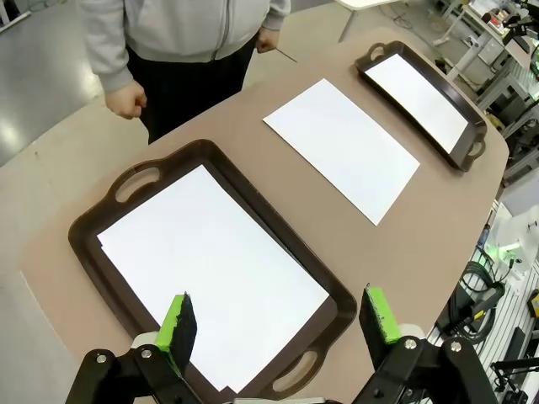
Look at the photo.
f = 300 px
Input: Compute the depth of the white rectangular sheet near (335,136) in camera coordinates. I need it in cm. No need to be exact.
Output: 60
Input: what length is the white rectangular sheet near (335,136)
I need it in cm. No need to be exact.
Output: 29
